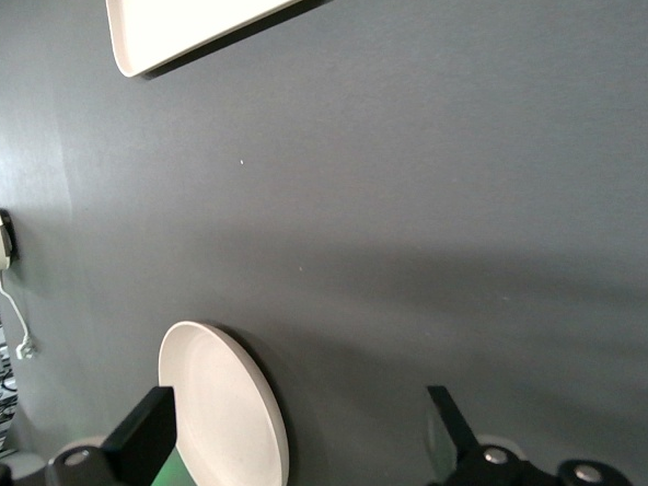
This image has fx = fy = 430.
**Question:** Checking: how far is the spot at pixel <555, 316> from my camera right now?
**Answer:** 20.3 centimetres

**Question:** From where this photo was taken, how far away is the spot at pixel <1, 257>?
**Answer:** 92.1 centimetres

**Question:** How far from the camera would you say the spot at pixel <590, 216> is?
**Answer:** 18.7 centimetres

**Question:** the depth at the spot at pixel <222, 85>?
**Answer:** 34.1 centimetres

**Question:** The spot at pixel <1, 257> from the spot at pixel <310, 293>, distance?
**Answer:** 93.1 centimetres

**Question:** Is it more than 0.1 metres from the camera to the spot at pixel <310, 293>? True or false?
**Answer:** true

